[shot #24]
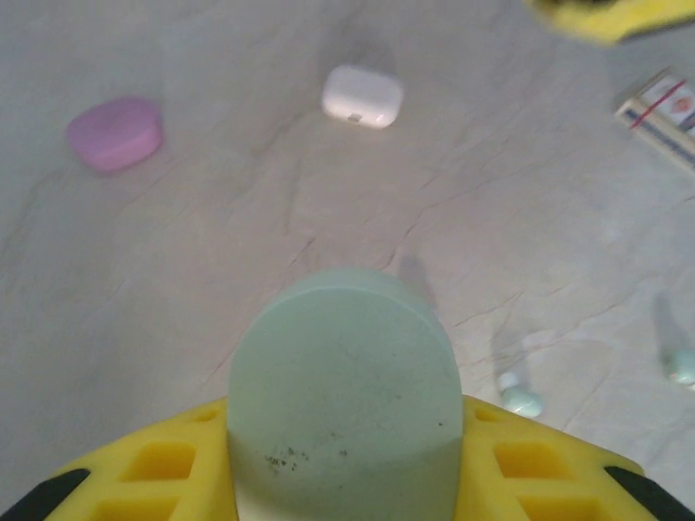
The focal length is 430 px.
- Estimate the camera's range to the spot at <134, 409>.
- I'd say 231 millimeters.
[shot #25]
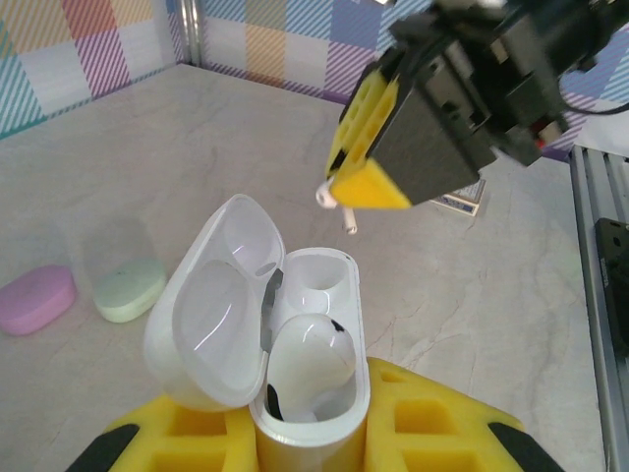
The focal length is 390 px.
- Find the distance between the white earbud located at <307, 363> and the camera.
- Somewhere near 63 millimeters.
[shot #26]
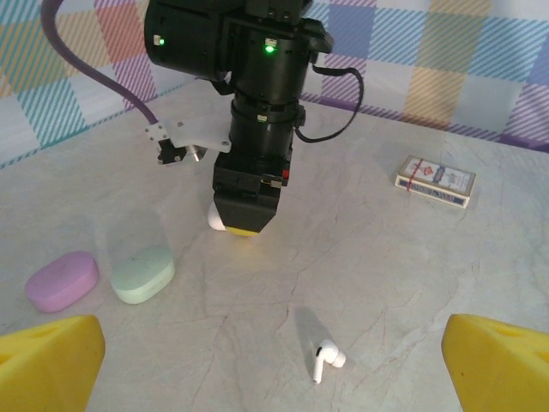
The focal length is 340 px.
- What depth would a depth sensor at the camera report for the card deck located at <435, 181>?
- Depth: 421 millimeters.
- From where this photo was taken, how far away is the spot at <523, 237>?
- About 369 millimeters.
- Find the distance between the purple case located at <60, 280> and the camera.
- That's 293 millimeters.
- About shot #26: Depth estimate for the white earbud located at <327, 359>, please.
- Roughly 253 millimeters from the viewpoint.
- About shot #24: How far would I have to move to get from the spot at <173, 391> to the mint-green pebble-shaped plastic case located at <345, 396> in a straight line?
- It's about 201 millimeters.
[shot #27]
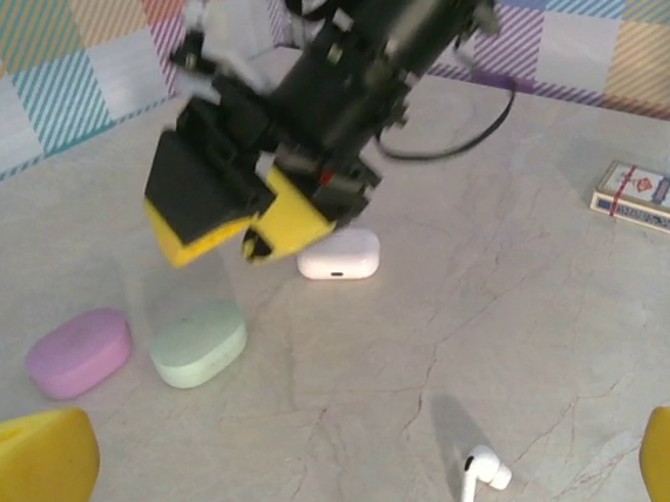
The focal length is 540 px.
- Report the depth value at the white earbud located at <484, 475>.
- Its depth is about 260 millimeters.
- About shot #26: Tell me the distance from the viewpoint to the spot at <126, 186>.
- Looks like 447 millimeters.
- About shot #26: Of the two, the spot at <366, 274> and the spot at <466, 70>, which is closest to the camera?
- The nearer one is the spot at <366, 274>.
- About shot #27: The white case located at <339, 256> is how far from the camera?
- Depth: 383 millimeters.
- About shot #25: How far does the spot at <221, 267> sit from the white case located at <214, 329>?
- I'd say 14 millimeters.
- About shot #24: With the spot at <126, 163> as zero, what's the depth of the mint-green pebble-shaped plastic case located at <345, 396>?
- Around -223 millimeters, I think.
